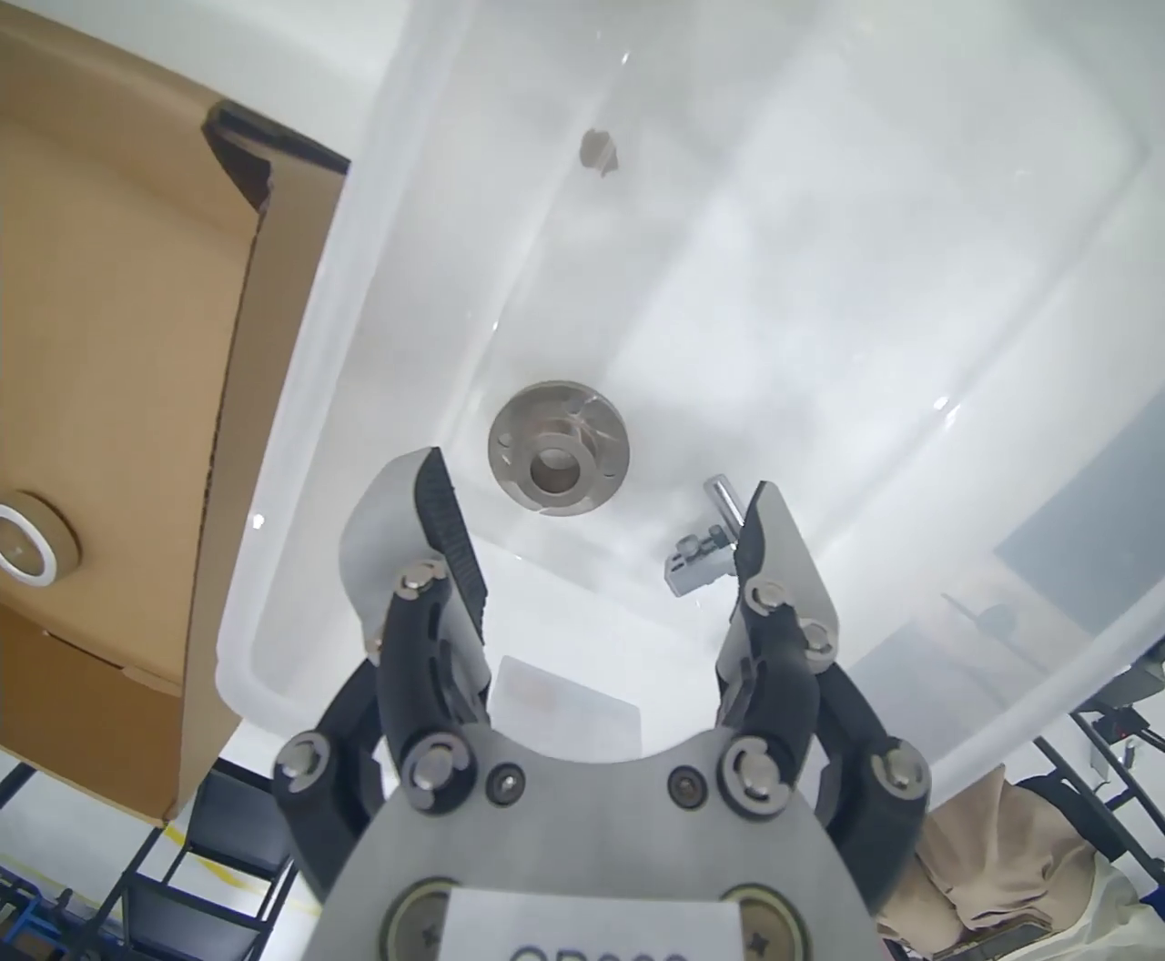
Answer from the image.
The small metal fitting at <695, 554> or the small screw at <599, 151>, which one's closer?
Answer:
The small screw, by the look of it.
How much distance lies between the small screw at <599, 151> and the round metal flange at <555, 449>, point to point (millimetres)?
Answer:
Roughly 98 mm in a straight line.
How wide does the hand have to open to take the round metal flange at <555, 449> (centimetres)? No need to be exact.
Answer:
Best guess: 5 cm.
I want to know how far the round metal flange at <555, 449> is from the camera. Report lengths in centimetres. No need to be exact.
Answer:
It's roughly 16 cm from the lens.
